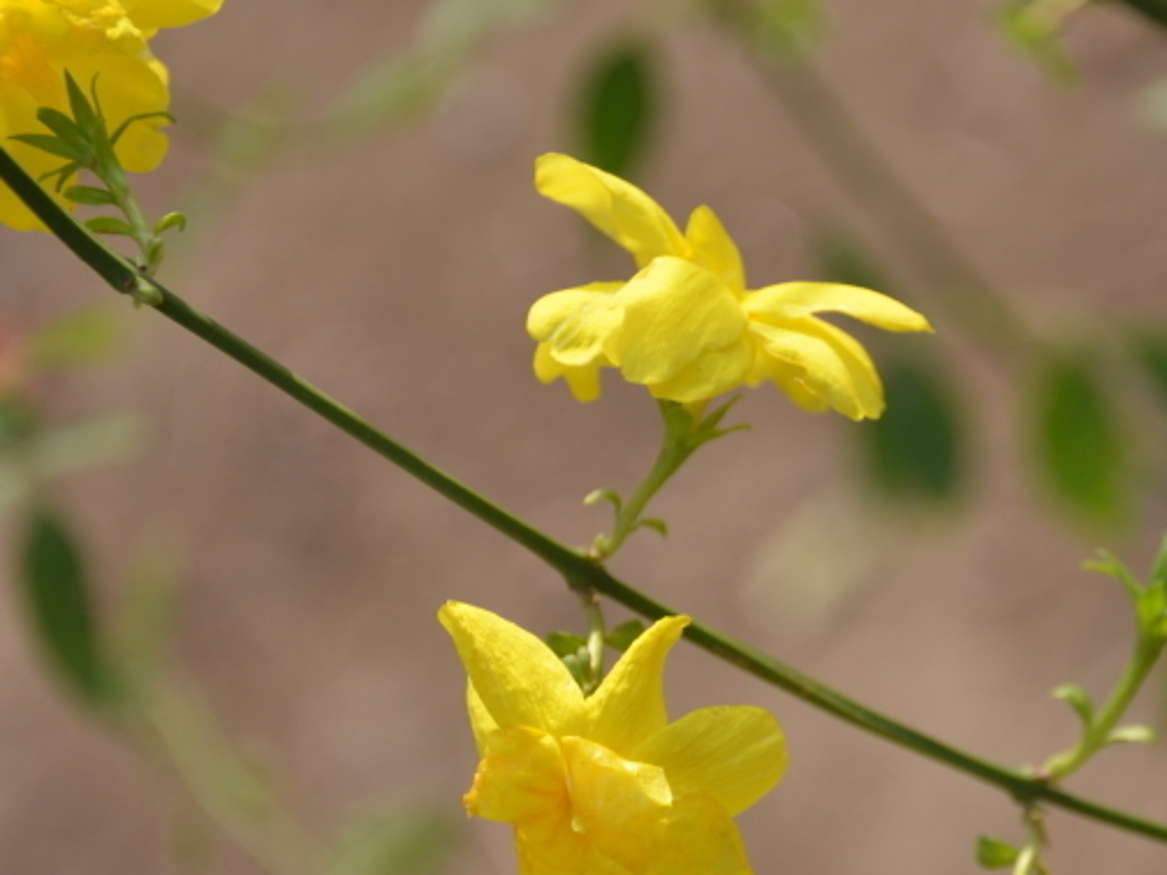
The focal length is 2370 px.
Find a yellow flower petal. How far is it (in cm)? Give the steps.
Position in the image: (837, 304)
Edge pixels: (746, 297), (931, 327)
Size in the image = sqrt((931 - 746)^2 + (327 - 297)^2) = 187 px
Actual size: about 2.0 cm
Depth = focal length * actual size / size in the image = 2370 * 2.0 / 187 = 25.3 cm
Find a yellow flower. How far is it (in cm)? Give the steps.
Position in the image: (695, 311)
Edge pixels: (540, 190), (881, 380)
Size in the image = sqrt((881 - 540)^2 + (380 - 190)^2) = 390 px
Actual size: about 4.1 cm
Depth = focal length * actual size / size in the image = 2370 * 4.1 / 390 = 24.9 cm
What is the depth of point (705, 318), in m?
0.249
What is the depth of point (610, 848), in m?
0.247
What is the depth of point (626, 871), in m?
0.249
